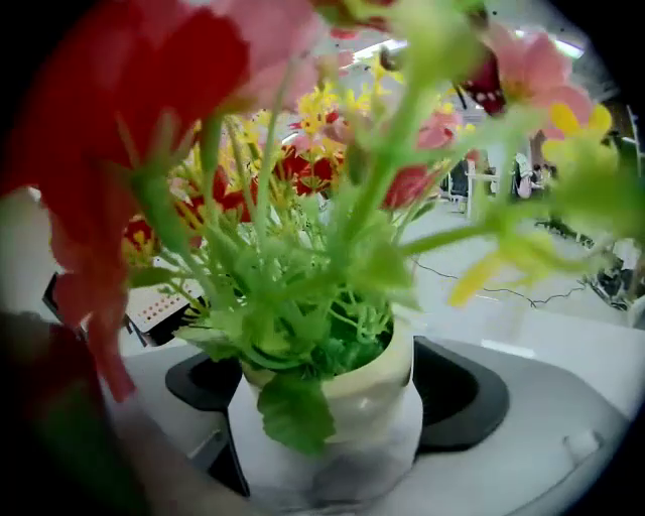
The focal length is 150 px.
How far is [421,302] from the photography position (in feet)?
2.275

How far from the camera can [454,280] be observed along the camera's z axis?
757 mm

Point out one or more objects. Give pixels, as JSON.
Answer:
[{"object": "pot", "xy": [353, 432]}]

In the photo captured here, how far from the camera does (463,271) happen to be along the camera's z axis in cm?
81.2

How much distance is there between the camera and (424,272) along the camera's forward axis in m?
0.920

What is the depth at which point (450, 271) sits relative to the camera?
2.780 feet
